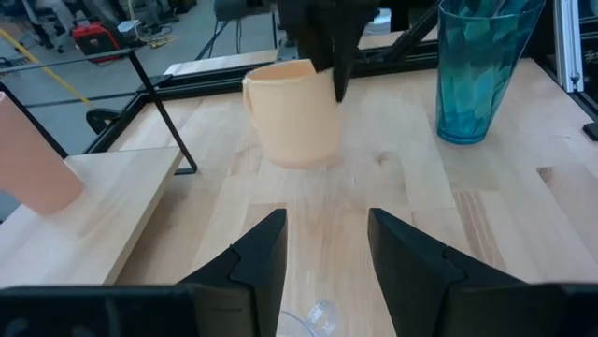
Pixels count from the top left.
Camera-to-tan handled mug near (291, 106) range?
10.1 inches

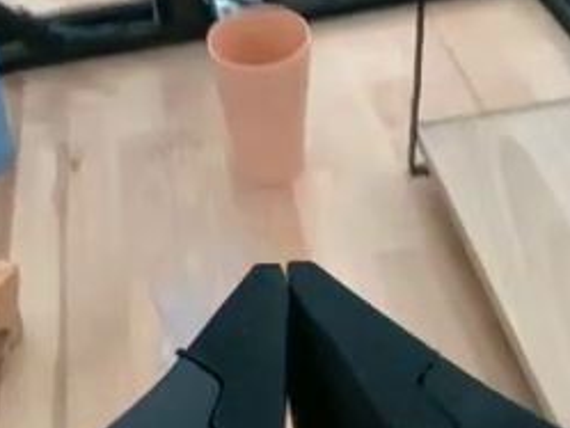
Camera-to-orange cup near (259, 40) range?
22.5 inches

